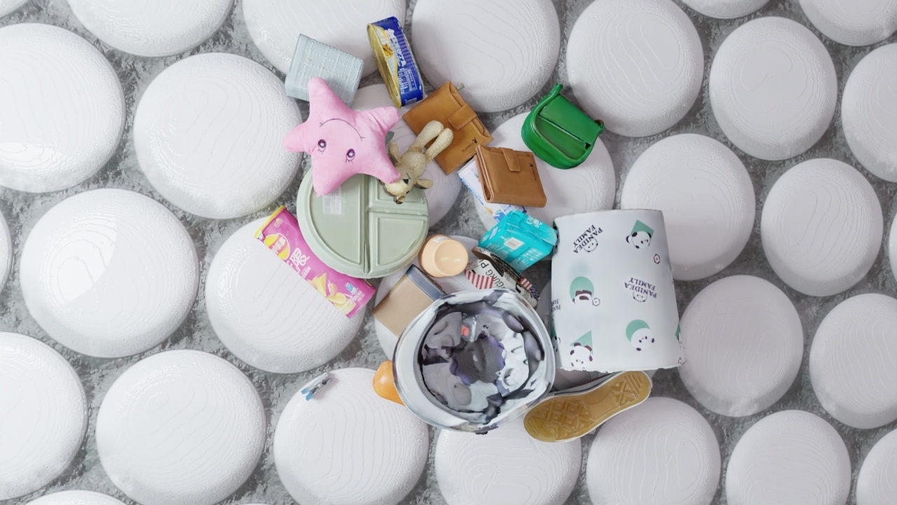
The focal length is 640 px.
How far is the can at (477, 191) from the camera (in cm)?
112.8
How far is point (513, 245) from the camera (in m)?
1.076
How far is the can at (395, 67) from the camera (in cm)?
108.7
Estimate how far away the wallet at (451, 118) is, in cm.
112.7
